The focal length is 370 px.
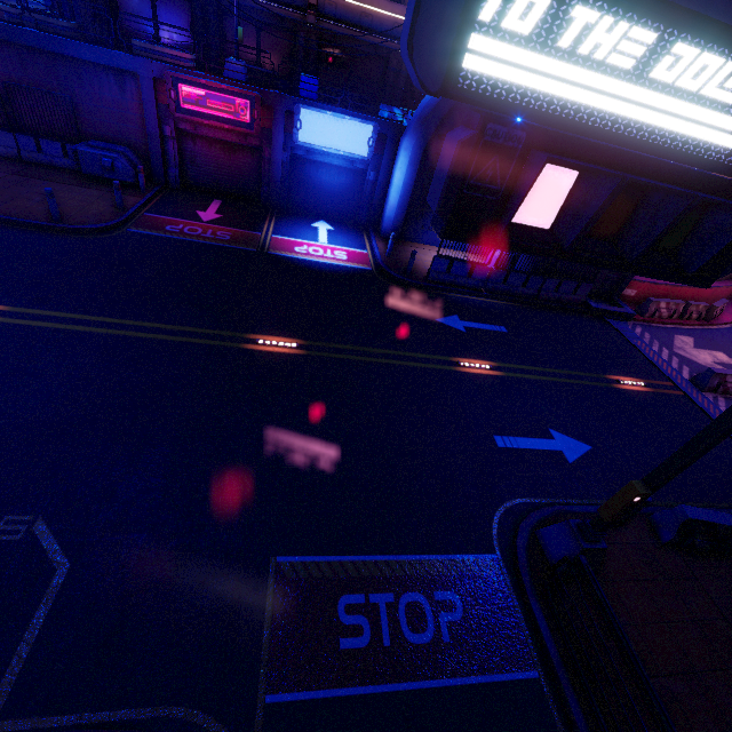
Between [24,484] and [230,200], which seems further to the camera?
[230,200]

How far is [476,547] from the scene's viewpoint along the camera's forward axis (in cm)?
711

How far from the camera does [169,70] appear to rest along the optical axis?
1464 centimetres

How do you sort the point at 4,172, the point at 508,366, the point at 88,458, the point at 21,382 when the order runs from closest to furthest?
1. the point at 88,458
2. the point at 21,382
3. the point at 508,366
4. the point at 4,172

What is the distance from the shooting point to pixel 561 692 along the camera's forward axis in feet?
18.1

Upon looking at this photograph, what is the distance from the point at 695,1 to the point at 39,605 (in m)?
8.72

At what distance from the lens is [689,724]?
5.49 metres

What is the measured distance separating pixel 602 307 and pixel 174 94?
2085cm

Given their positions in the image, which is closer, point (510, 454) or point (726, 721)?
point (726, 721)

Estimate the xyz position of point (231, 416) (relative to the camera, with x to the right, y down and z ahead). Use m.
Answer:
(-3.01, 1.14, 8.20)

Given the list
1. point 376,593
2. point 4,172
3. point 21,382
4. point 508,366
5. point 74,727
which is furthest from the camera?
point 4,172

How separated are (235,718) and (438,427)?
6577 millimetres

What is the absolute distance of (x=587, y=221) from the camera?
2492 millimetres

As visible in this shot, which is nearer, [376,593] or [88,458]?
[376,593]

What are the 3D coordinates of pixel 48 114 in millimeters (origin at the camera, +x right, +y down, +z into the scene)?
(-13509, -10686, 15578)

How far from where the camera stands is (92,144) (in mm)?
15445

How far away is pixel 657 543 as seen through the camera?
786cm

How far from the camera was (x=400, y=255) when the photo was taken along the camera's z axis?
56.2ft

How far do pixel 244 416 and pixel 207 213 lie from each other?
483 inches

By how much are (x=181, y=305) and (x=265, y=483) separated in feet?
21.5

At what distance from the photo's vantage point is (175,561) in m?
5.82

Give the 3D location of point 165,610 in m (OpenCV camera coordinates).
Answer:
(-2.92, 3.55, 5.32)

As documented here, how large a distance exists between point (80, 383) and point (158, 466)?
293 centimetres
